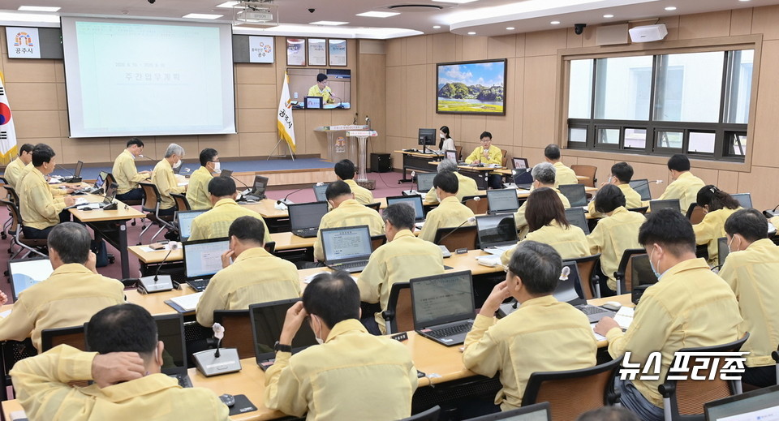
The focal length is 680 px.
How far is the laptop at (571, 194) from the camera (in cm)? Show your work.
Endpoints: (557, 188), (585, 188)
True size ≈ 30.4 cm
Size in the image = 585 - 557 = 28 px
Distance from the camera = focal length * true size / size in the image = 680 * 30.4 / 28 = 738.3 cm
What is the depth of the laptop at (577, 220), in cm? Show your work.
Endpoints: (578, 207), (585, 234)
True size ≈ 24.5 cm
Size in the image = sqrt((585 - 578)^2 + (234 - 207)^2) = 28 px
Distance from the camera = focal length * true size / size in the image = 680 * 24.5 / 28 = 595.0 cm
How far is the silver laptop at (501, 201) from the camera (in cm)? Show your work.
Endpoints: (487, 201), (519, 201)
True size ≈ 32.9 cm
Size in the image = 519 - 487 = 32 px
Distance from the camera = focal length * true size / size in the image = 680 * 32.9 / 32 = 699.1 cm
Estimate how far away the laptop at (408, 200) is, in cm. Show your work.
Endpoints: (386, 208), (424, 208)
True size ≈ 37.0 cm
Size in the image = 424 - 386 = 38 px
Distance from the camera = focal length * true size / size in the image = 680 * 37.0 / 38 = 662.1 cm
